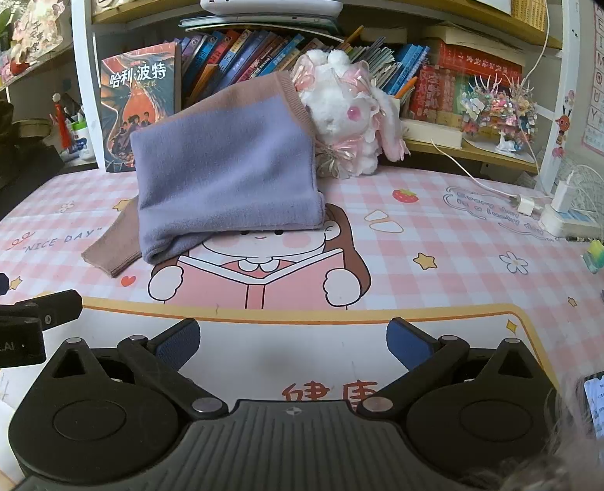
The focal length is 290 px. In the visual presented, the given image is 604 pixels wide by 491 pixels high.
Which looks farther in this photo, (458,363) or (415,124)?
(415,124)

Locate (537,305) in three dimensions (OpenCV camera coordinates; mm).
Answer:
(243, 60, 220)

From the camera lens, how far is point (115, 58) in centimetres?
35.9

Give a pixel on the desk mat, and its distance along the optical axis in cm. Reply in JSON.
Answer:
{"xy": [437, 234], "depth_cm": 31.1}

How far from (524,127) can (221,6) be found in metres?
0.591

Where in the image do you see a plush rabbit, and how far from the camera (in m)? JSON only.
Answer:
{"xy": [348, 109], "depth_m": 0.332}

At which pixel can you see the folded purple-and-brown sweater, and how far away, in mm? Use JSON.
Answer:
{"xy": [224, 187], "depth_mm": 321}

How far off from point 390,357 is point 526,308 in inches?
6.46

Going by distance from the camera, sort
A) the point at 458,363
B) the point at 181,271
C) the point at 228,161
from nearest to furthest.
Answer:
the point at 458,363, the point at 181,271, the point at 228,161

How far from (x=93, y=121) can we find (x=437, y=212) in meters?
0.622

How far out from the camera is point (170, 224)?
0.869 feet

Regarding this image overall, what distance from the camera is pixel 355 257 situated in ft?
0.903

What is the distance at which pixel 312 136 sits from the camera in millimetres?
352

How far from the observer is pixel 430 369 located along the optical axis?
0.224 feet

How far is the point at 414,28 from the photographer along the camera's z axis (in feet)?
1.449

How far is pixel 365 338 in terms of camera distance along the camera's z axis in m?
0.202

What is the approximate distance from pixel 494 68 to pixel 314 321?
58.7 cm

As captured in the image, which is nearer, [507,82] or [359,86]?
[359,86]

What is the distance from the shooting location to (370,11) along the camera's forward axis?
422mm

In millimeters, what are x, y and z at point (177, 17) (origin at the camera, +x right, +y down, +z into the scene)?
(-249, -472, 416)
